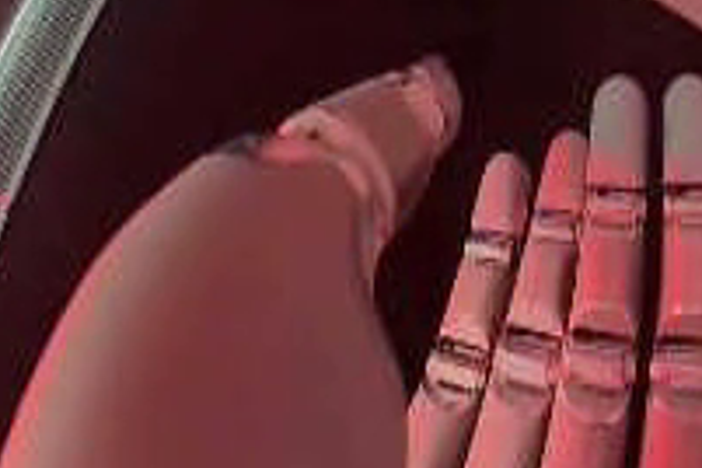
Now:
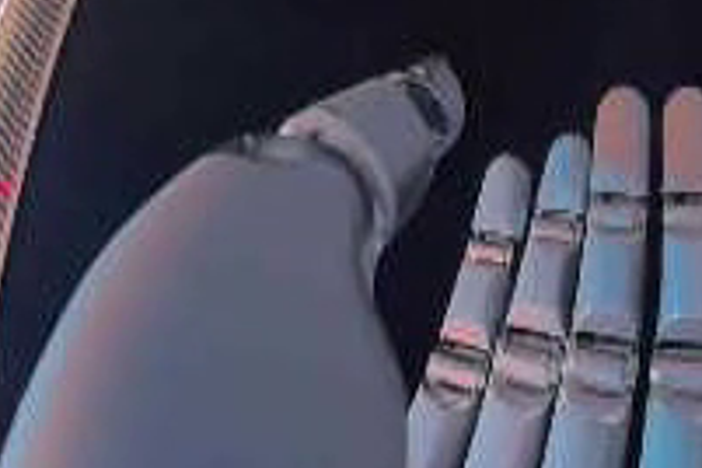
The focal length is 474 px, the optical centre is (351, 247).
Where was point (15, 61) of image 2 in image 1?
[24, 74]
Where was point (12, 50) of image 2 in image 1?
[22, 63]
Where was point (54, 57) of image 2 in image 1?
[62, 79]
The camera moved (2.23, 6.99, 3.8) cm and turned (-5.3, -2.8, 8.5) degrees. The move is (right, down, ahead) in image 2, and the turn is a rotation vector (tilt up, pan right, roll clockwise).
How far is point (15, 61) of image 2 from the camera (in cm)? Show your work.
In image 1: (24, 74)
Lens distortion: too large to triangulate
Depth ~ 125.4 cm
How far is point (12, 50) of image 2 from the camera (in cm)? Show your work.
In image 1: (22, 63)
Lens distortion: too large to triangulate
Depth ~ 124.1 cm
